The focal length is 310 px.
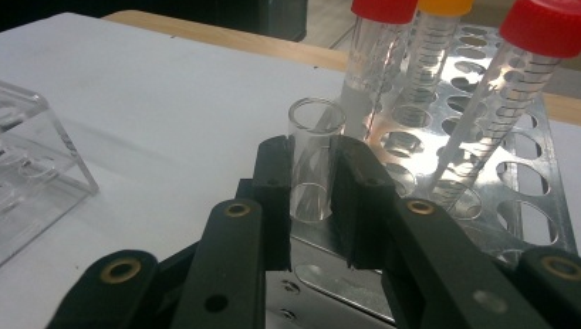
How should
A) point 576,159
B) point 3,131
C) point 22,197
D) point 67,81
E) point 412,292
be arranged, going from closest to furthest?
point 412,292
point 3,131
point 22,197
point 576,159
point 67,81

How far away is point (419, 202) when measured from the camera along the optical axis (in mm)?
74

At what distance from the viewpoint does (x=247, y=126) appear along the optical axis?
0.263m

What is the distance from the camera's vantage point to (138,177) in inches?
8.52

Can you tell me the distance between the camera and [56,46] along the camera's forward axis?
0.370 m

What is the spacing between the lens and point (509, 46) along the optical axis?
8.9cm

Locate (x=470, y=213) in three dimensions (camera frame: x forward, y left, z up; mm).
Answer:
(110, -65, -18)

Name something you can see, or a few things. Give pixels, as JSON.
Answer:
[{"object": "uncapped clear tube", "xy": [314, 148]}]

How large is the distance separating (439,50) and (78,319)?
0.156 metres

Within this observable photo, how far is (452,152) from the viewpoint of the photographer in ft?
0.398

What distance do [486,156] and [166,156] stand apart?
0.671 ft

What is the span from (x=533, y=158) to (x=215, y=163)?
0.613 feet

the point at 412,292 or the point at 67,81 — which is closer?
the point at 412,292

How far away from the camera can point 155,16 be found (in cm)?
51.2

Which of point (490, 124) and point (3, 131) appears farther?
point (3, 131)

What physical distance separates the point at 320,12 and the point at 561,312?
115.17 inches

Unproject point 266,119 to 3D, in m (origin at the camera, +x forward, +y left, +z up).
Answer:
(0.271, 0.021, 0.039)

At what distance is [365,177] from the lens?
7.8 cm
